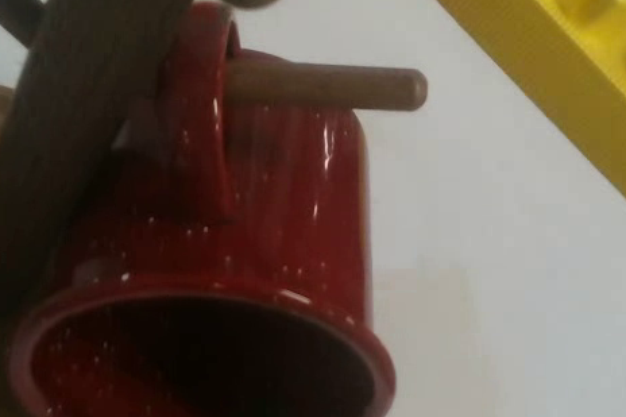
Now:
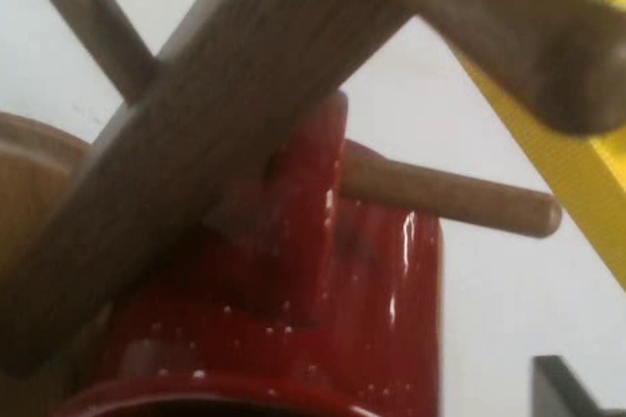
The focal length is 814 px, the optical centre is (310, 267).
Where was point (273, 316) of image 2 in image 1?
[191, 219]
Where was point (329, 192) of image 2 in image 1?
[215, 99]
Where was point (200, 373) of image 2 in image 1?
[127, 275]
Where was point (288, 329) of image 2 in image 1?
[205, 229]
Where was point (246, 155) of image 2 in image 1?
[133, 78]
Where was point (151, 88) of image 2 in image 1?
[37, 32]
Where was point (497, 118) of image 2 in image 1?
[441, 9]
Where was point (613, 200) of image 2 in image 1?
[583, 74]
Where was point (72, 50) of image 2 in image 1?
hidden
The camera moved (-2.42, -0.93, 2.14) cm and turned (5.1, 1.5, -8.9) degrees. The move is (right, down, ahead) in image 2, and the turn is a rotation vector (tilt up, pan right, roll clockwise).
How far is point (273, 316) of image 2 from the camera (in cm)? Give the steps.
Match in image 1: (191, 219)
Lens distortion: small
With the camera's turn undone = (191, 219) rotated by (-5.1, -1.5, 8.9) degrees = (173, 272)
Shift in x = 173 - 273 = -100 px
Pixels from centre = 173 - 310 = -137 px
Depth = (focal length * move right - pixels from centre * move ahead) / shift = (814 * (-2.42) - (-137) * 2.14) / (-100) = (-1969.88 - (-293.18)) / (-100) = -1676.7 / (-100) = 16.8 cm
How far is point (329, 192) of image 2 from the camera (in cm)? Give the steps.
Match in image 1: (215, 99)
Lens distortion: small
With the camera's turn undone = (215, 99) rotated by (-5.1, -1.5, 8.9) degrees = (216, 159)
Shift in x = 216 - 329 = -113 px
Pixels from centre = 216 - 310 = -94 px
Depth = (focal length * move right - pixels from centre * move ahead) / shift = (814 * (-2.42) - (-94) * 2.14) / (-113) = (-1969.88 - (-201.16)) / (-113) = -1768.72 / (-113) = 15.7 cm
